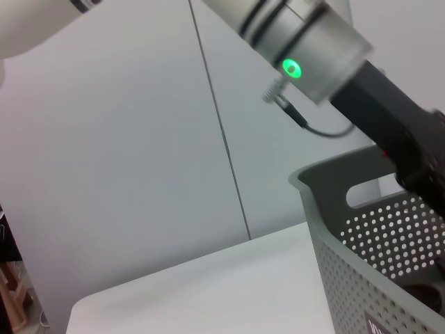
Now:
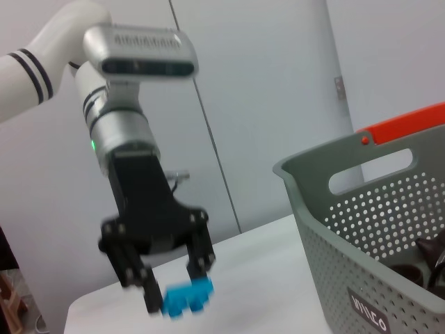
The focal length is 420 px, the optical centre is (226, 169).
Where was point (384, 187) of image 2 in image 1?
[404, 202]
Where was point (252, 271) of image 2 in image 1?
[261, 281]
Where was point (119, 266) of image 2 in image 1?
moved
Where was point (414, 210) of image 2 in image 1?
[434, 227]
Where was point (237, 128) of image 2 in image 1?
[251, 132]
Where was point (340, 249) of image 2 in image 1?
[358, 270]
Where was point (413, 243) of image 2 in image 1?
[431, 262]
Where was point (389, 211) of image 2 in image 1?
[408, 227]
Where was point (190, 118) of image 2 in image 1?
[204, 120]
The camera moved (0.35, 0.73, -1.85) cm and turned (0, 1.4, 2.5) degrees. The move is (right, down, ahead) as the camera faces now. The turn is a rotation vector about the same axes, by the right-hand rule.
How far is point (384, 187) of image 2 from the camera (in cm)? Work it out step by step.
In image 1: (404, 202)
Lens distortion: small
Without the rotation = (404, 202) rotated by (0, -1.4, -2.5) degrees = (393, 194)
Parallax in x = 393 - 384 = 9 px, too small to triangulate
Depth by eye ≈ 51.1 cm
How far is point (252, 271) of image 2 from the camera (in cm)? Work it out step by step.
In image 1: (261, 281)
Lens distortion: small
Without the rotation = (261, 281) rotated by (0, -1.4, -2.5) degrees = (256, 279)
Parallax in y = 279 - 271 = 8 px, too small to triangulate
Depth by eye ≈ 64.9 cm
